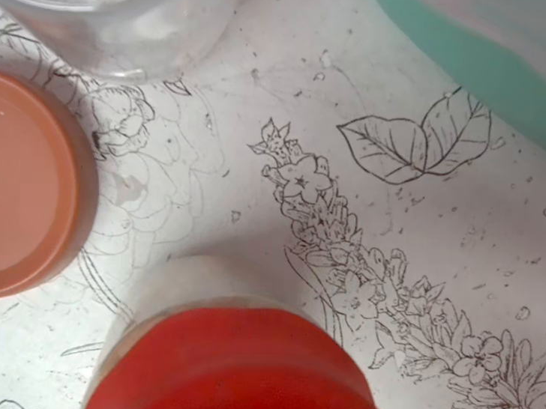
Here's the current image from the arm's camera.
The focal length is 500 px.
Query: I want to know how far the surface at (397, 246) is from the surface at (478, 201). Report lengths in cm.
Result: approximately 4 centimetres
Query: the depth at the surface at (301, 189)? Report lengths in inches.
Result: approximately 9 inches
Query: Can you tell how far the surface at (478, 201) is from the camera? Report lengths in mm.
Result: approximately 224 millimetres
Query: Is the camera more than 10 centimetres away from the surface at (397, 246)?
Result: yes
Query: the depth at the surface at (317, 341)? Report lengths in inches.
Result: approximately 4 inches
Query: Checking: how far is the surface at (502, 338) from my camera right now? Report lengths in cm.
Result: approximately 23 centimetres
